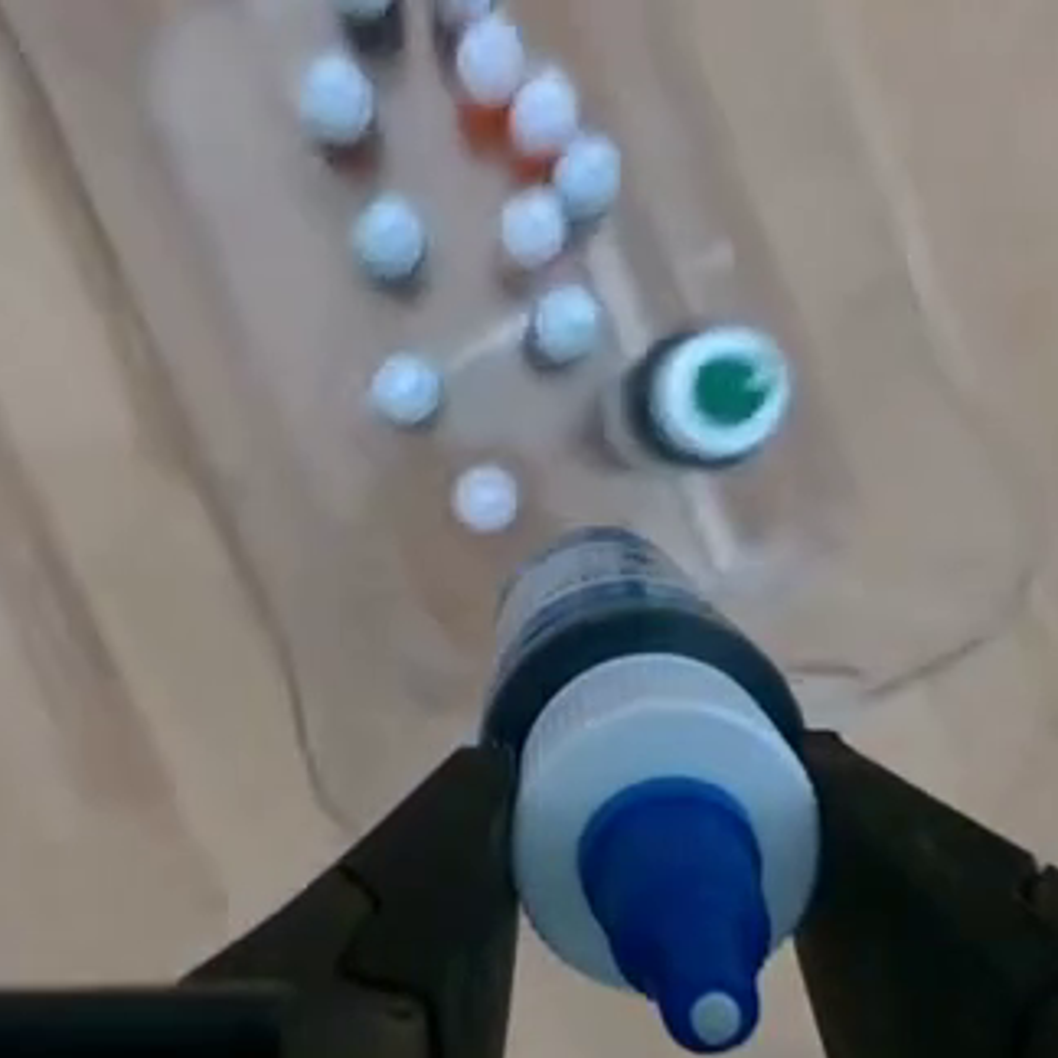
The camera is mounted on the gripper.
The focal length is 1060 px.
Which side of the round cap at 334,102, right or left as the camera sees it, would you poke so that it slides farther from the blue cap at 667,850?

right

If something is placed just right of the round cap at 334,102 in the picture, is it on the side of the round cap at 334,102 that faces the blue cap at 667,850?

yes

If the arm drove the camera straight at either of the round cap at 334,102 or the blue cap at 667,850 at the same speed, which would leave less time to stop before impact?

the blue cap

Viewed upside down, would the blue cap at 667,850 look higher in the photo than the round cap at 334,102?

yes

